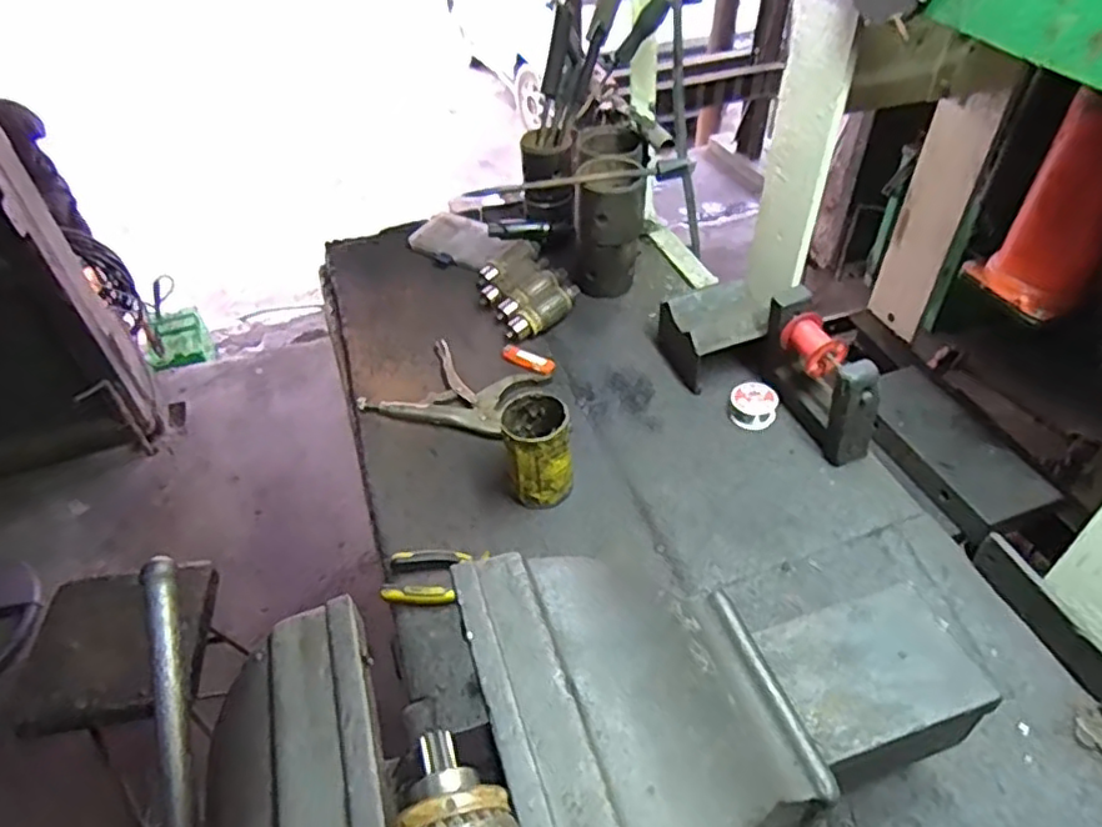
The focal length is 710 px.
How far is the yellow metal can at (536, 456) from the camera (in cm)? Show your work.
Edges: (536, 390), (541, 508)
Real span: about 13.3 cm
Apparent span = sqrt((541 - 536)^2 + (508 - 390)^2) = 118 px
Depth = focal length * real span / apparent span = 710 * 13.3 / 118 = 80.0 cm
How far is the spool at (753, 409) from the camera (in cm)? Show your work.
Edges: (727, 405), (779, 405)
Real span: about 6.5 cm
Apparent span = 779 - 727 = 52 px
Depth = focal length * real span / apparent span = 710 * 6.5 / 52 = 88.8 cm
